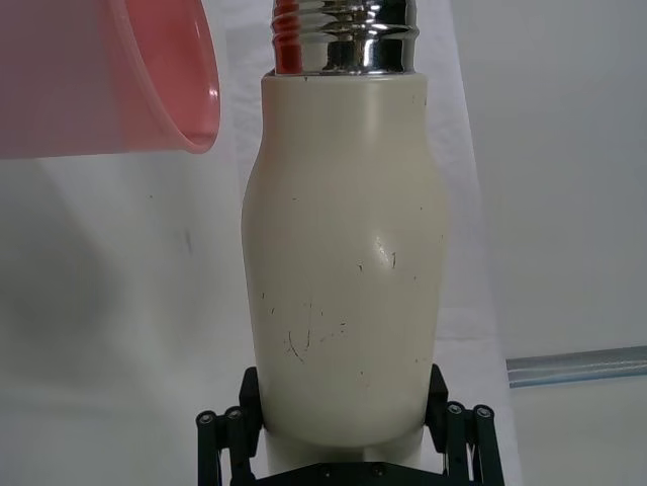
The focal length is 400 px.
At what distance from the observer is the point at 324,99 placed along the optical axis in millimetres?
101

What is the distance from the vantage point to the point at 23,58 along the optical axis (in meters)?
0.088

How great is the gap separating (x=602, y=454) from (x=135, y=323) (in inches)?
32.87

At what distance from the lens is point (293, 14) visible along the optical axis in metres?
0.102

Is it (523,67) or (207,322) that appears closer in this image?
(207,322)

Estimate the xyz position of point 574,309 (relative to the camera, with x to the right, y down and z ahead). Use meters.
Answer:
(0.454, 0.110, 0.723)

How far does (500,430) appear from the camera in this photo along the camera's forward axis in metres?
0.499

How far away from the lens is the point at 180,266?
292 millimetres

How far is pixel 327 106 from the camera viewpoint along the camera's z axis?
0.334 feet

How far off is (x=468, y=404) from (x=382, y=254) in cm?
46.7

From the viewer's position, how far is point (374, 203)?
10.9cm

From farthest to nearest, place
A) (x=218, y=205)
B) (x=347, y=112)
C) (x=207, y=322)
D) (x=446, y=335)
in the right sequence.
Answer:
(x=446, y=335) → (x=218, y=205) → (x=207, y=322) → (x=347, y=112)

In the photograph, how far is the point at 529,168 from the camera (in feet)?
2.425

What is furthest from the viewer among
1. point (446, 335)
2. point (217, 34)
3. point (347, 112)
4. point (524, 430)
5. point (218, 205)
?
point (524, 430)

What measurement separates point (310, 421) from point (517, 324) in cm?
69.3

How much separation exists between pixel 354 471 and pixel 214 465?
48mm

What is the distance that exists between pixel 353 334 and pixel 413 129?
0.063m

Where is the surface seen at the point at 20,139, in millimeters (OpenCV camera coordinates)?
(-84, -30, 108)

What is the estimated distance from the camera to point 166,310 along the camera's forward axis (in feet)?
0.861

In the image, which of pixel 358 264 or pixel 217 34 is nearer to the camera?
pixel 358 264

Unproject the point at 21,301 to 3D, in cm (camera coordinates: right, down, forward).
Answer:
(-11.6, 2.0, 15.0)

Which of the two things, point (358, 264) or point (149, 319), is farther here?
point (149, 319)

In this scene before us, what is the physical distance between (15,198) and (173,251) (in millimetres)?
133
